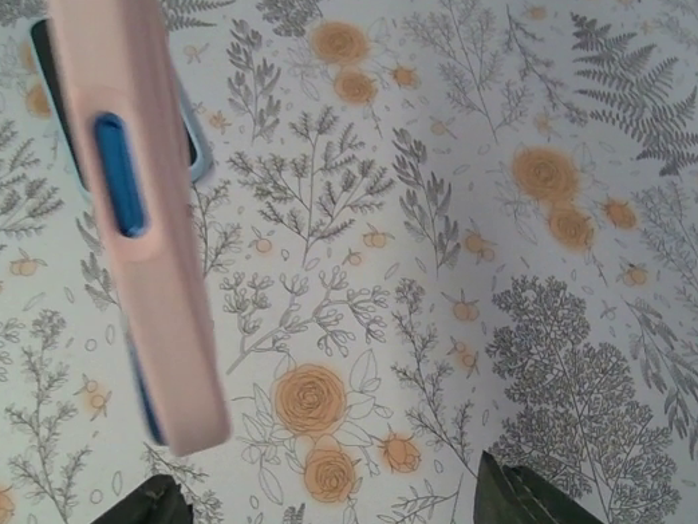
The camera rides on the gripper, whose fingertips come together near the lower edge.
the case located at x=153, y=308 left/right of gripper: left
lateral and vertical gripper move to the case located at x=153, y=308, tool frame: 3.2 cm left; 3.0 cm up
